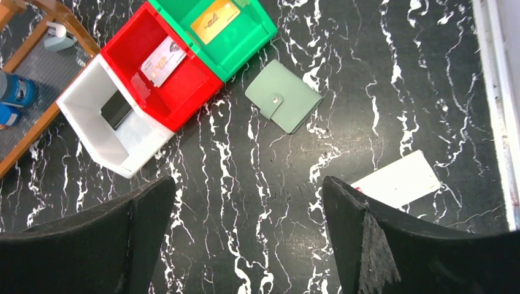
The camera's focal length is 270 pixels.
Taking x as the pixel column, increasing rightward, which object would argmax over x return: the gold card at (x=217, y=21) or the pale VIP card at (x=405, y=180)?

The pale VIP card

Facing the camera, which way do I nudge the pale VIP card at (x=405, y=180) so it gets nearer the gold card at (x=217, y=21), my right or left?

Right

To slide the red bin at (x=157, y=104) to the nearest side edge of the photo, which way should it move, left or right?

Left

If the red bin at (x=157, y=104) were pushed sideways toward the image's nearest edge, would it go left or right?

Left

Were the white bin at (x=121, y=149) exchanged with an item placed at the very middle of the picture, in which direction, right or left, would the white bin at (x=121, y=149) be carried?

Right

